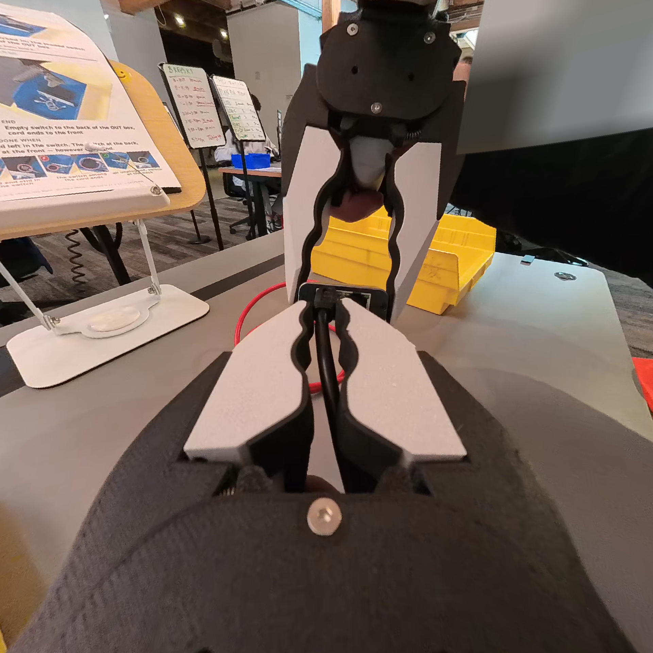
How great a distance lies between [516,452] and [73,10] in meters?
5.325

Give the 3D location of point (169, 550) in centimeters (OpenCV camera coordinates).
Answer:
(-2.6, 3.7, 4.5)

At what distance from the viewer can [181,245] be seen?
2.961 m

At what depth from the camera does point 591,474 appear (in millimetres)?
226

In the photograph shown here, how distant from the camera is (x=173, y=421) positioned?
70 millimetres

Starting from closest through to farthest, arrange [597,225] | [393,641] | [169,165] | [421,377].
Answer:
[393,641]
[421,377]
[597,225]
[169,165]

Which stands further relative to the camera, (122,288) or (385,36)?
(122,288)

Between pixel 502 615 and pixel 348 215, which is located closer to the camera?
pixel 502 615

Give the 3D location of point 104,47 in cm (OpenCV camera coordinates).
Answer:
(-263.0, -329.8, 324.1)

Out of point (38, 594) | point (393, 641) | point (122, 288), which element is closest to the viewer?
point (393, 641)

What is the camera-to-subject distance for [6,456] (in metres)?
0.242

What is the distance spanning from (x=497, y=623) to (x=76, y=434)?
34.8 centimetres

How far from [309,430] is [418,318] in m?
0.372

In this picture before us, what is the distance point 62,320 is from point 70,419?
22.6 centimetres

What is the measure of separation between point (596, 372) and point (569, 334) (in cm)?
7.6

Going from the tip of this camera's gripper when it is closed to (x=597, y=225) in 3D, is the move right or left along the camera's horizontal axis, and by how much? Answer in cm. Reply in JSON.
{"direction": "right", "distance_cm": 21.9}

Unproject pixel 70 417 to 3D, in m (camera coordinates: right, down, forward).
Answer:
(-0.256, 0.092, 0.275)

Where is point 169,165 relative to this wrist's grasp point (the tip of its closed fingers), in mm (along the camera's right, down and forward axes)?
(-214, -209, 231)

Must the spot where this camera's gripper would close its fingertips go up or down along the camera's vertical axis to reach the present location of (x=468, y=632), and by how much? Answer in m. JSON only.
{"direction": "down", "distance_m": 0.053}

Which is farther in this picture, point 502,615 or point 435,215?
point 435,215

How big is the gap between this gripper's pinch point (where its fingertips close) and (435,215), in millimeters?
79

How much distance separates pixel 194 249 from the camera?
9.412 ft

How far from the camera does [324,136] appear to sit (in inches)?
6.07

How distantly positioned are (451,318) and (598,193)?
22.8 centimetres

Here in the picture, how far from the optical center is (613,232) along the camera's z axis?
0.221 metres

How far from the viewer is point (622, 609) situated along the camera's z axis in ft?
0.529

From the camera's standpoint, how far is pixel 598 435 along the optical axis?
25.5 centimetres
